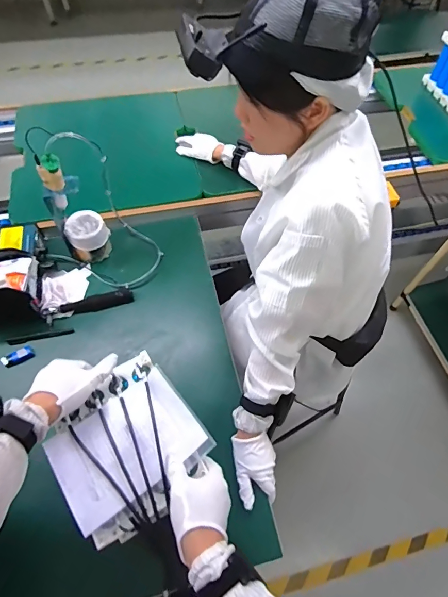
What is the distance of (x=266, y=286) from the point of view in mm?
605

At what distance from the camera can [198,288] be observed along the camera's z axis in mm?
928

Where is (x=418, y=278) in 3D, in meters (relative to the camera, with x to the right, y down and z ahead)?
(0.830, -0.087, 1.545)

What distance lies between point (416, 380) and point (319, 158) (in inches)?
56.87

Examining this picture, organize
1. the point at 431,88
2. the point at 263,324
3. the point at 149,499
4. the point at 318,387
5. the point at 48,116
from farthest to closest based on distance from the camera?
the point at 431,88 > the point at 48,116 > the point at 318,387 > the point at 263,324 > the point at 149,499

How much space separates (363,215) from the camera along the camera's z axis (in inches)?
22.09

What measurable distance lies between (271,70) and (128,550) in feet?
2.570

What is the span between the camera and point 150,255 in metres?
0.950

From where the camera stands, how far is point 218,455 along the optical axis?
685 mm

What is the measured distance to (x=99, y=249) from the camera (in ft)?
2.996

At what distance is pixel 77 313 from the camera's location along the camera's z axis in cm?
87.1

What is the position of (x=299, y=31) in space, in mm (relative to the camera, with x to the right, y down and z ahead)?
(94, -331, 457)

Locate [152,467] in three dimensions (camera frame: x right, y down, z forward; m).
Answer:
(-0.106, 0.253, 0.552)

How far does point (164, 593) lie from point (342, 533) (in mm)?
1248

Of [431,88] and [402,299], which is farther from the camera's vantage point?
[402,299]

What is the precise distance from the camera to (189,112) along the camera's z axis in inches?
50.38

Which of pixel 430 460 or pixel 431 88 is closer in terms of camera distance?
pixel 431 88

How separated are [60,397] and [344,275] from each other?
48.1cm

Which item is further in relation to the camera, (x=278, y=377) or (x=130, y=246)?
(x=130, y=246)

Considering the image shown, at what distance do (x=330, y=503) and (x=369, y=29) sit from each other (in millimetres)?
1738

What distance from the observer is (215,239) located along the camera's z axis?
146.5 cm

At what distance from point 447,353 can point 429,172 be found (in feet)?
3.007

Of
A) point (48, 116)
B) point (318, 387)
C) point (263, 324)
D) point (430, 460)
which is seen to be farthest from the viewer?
point (430, 460)
